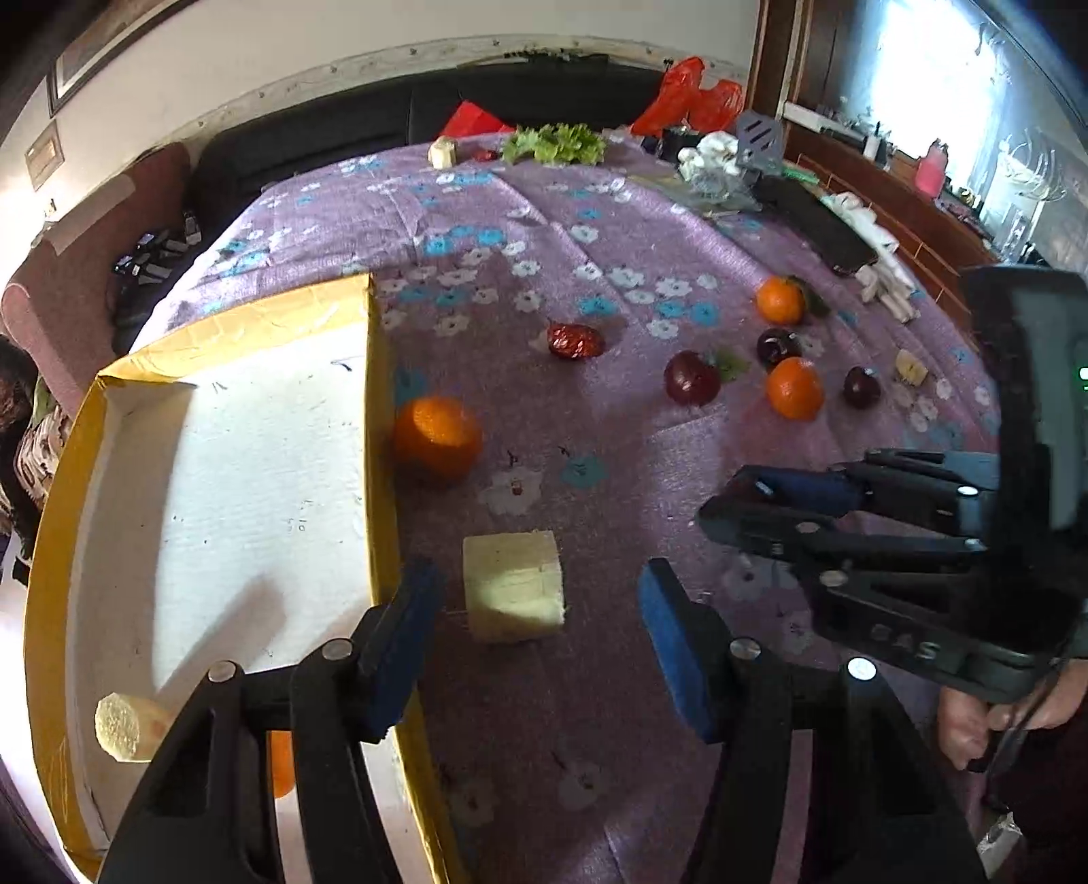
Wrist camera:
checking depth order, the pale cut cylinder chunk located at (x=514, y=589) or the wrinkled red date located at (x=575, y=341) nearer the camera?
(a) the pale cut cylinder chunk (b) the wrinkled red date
a
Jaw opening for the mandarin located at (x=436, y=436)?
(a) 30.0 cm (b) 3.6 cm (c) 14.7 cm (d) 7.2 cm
b
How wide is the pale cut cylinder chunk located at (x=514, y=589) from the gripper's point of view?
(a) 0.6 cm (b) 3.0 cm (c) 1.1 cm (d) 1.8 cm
b
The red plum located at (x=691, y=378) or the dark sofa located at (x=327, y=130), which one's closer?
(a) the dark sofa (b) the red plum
b
